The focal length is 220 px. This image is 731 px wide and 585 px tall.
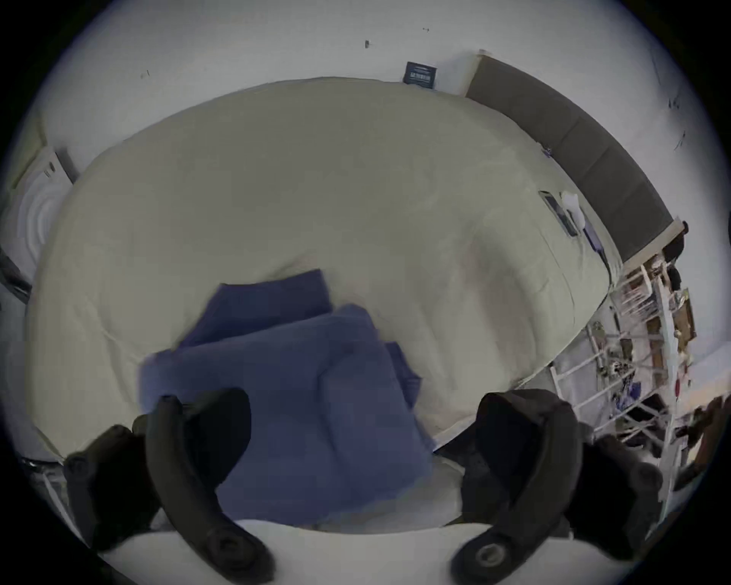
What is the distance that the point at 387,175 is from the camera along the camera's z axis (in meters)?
0.286

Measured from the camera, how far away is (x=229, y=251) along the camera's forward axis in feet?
0.644

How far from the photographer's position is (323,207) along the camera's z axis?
0.239m

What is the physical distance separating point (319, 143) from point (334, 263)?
24.4cm

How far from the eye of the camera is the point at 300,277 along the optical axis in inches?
7.72

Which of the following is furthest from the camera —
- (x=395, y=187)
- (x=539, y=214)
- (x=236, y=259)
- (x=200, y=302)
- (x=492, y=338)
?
(x=539, y=214)

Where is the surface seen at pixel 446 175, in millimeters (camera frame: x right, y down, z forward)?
(136, -201, 317)

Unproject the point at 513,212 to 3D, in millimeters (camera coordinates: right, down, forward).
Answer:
(275, -151, 323)

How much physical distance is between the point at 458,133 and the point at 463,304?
0.483 meters

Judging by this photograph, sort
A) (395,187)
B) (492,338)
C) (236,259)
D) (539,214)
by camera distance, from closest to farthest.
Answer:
(236,259), (492,338), (395,187), (539,214)

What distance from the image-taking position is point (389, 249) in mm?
229

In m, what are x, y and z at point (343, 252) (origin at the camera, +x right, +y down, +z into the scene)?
(-0.023, -0.042, 0.217)

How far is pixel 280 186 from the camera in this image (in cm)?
24.4

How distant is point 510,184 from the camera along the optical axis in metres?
0.365

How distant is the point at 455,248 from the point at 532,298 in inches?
5.91

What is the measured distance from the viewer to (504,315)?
246mm

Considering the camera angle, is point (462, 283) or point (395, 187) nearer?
point (462, 283)

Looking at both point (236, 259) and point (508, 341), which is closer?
point (236, 259)

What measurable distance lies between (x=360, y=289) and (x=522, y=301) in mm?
239

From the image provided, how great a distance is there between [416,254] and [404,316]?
0.246 ft

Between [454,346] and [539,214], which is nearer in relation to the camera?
[454,346]

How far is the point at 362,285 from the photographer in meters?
0.205

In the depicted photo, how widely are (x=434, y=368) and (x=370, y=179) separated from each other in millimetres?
253
